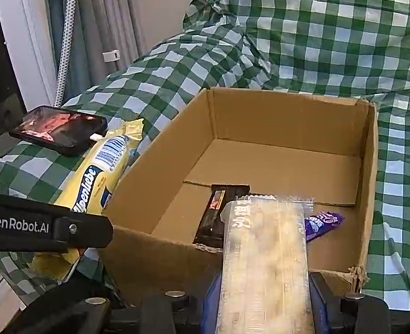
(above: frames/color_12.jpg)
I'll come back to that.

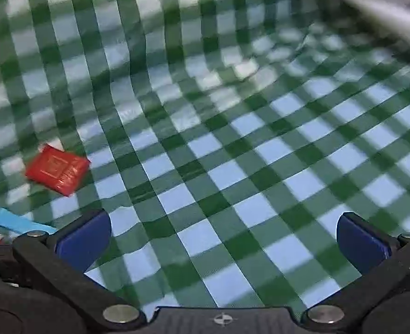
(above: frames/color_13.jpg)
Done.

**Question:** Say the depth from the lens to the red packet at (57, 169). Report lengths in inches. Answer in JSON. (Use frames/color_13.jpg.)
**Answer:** {"answer_in": 15.9}

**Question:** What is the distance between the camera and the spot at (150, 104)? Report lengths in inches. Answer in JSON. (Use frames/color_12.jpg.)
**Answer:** {"answer_in": 21.7}

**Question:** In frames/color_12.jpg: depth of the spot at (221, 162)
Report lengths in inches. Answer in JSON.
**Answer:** {"answer_in": 23.5}

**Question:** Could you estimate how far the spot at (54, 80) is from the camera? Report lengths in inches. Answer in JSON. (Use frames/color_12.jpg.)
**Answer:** {"answer_in": 45.4}

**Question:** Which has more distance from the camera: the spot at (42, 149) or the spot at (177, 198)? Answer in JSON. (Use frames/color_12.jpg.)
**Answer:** {"answer": "spot at (177, 198)"}

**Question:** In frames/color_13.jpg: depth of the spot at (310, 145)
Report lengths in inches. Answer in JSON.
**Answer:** {"answer_in": 14.6}

